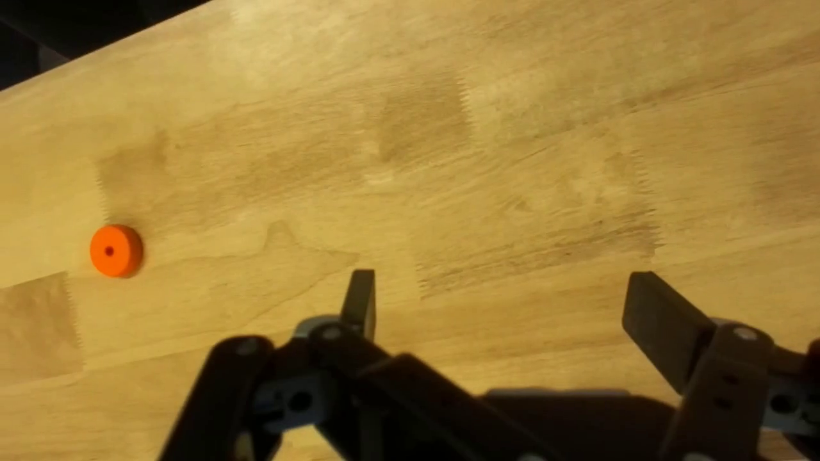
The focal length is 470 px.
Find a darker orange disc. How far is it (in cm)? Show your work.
Pixel: (115, 241)
Edges: (90, 250), (142, 250)
Span in the image = 142 - 90 = 52 px
Physical span ~ 3.8 cm
Distance = focal length * physical span / span in the image = 470 * 3.8 / 52 = 34.3 cm
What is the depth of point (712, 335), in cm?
11.6
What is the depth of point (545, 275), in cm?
26.2
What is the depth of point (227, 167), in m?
0.31
